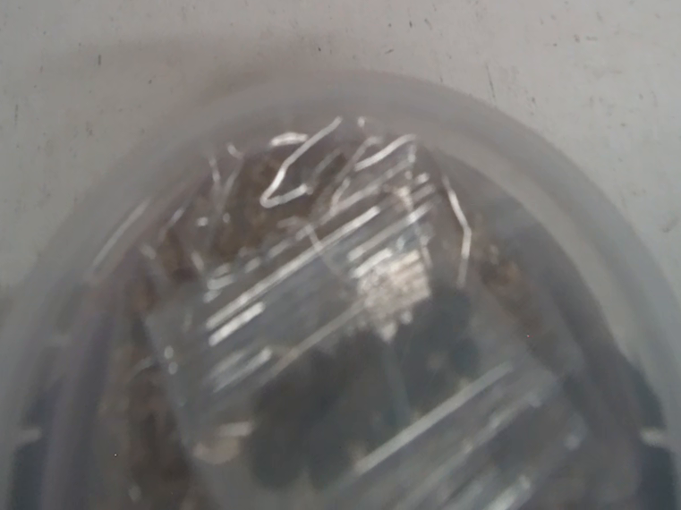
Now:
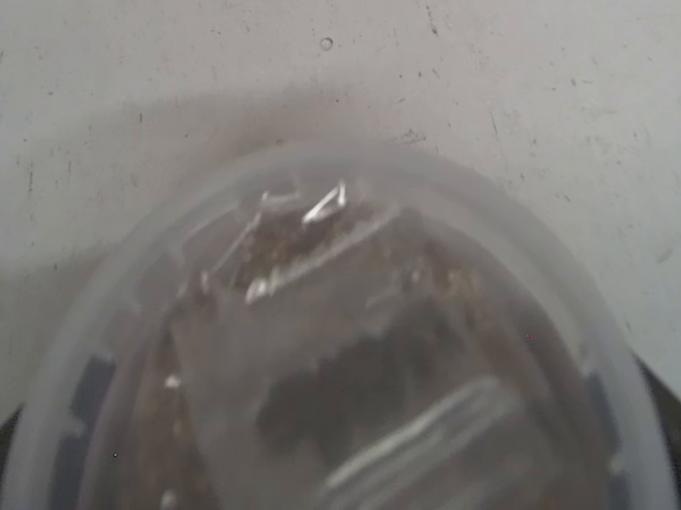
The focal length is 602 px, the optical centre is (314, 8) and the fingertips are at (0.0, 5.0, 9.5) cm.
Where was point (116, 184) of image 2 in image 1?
[69, 132]
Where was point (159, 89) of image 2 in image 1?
[121, 30]
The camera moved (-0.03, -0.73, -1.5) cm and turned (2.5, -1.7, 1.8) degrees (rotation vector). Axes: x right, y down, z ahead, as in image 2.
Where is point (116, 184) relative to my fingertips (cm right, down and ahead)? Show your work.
In image 1: (69, 132)
Lens distortion: small
Corrected for the turn = (69, 132) rotated by (-2.5, 1.7, -1.8) degrees = (92, 165)
Shift in x = 92 - 116 = -24 px
Pixels from centre = 92 - 314 = -222 px
Depth = (focal length * move right - pixels from centre * move ahead) / shift = (602 * (-0.03) - (-222) * (-1.5)) / (-24) = (-18.06 - 333) / (-24) = -351.06 / (-24) = 14.6 cm
Right of the camera: about -4.8 cm
Down from the camera: about 4.0 cm
Offset = (right, down, depth) - fingertips = (-4.8, 4.0, 14.6) - (0.0, 5.0, 9.5) = (-4.8, -1.0, 5.1) cm
Between the fingers? no
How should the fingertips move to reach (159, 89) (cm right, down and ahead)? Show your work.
In image 1: (121, 30)
Lens distortion: small, but non-square pixels can throw off triangulation
Depth by eye: about 15.4 cm
Right of the camera = (x - centre x) * depth / focal length = (159 - 314) * 15.4 / 602 = -4.0 cm
Down from the camera = (y - centre y) * depth / focal length = (89 - 8) * 15.4 / 602 = 2.1 cm
Offset = (right, down, depth) - fingertips = (-4.0, 2.1, 15.4) - (0.0, 5.0, 9.5) = (-4.0, -2.9, 5.9) cm
Between the fingers? no
